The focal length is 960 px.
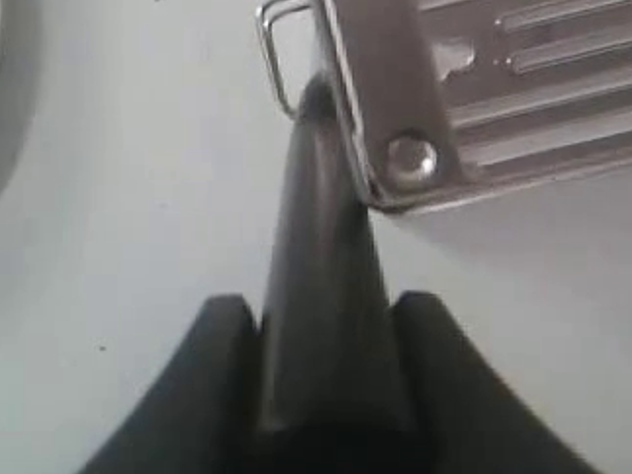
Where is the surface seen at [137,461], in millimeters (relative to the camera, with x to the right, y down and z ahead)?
(-15, 19, 85)

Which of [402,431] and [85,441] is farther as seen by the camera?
[85,441]

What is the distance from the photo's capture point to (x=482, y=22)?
340 mm

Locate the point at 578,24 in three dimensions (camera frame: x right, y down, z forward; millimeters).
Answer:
(94, -76, 340)

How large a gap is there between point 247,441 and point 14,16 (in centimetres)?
28.4

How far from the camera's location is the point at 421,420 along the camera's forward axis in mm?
90

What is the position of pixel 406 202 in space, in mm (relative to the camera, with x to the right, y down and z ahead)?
(10, -4, 111)

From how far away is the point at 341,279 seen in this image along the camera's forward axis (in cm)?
11.5

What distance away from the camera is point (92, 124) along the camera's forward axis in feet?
1.104

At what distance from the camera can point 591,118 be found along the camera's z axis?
1.110 ft

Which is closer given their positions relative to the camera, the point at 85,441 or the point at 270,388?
the point at 270,388

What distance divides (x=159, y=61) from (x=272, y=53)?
0.133ft

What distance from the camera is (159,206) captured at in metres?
0.336

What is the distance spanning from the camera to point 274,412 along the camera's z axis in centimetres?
8.9

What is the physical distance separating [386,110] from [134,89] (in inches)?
9.58

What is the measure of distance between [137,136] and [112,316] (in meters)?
0.063

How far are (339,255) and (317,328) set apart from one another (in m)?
0.021

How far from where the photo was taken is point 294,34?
0.339 m

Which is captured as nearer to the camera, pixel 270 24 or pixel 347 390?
pixel 347 390

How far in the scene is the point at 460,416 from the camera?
0.293 feet

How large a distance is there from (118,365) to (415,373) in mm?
249
